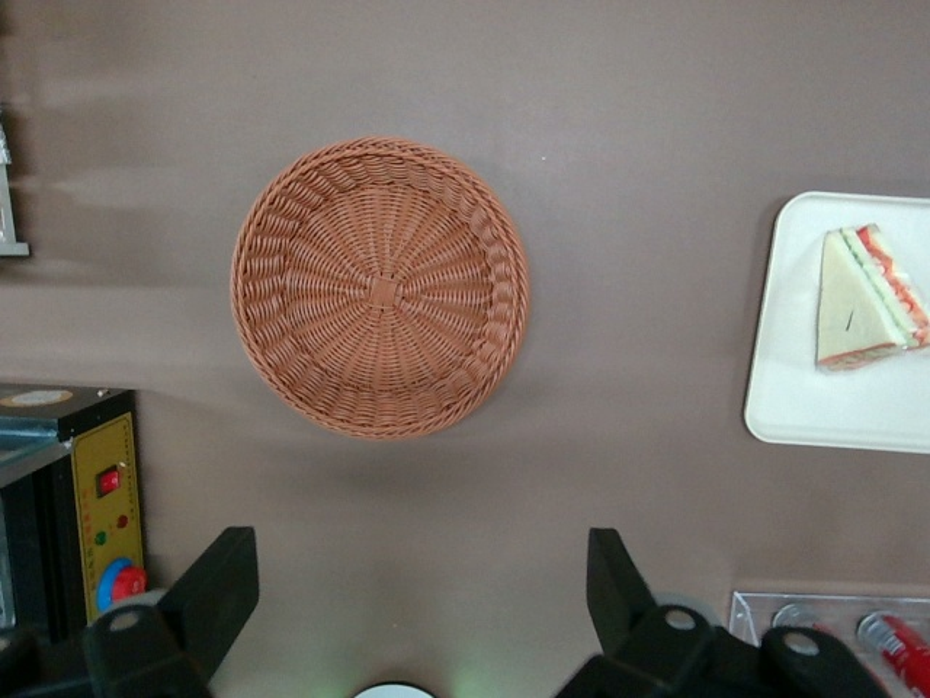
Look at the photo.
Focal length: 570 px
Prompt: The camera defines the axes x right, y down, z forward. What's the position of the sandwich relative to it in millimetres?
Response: (369, -40, 516)

